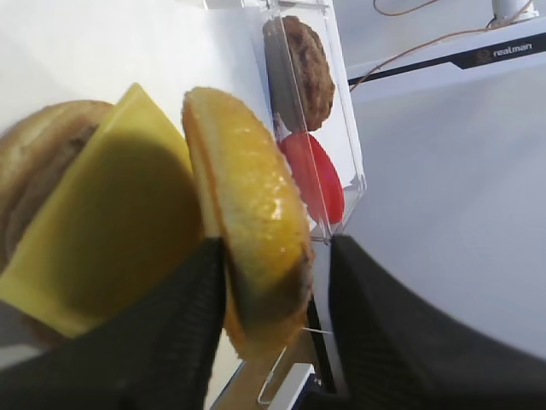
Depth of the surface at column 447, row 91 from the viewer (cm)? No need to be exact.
roughly 160 cm
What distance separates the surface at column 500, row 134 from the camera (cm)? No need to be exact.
roughly 158 cm
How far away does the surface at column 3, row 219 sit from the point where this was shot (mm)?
roughly 132 mm
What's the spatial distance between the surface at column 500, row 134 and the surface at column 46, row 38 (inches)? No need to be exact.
roughly 67 in
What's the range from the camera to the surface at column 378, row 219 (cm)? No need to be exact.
roughly 185 cm
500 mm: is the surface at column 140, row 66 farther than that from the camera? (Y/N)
N
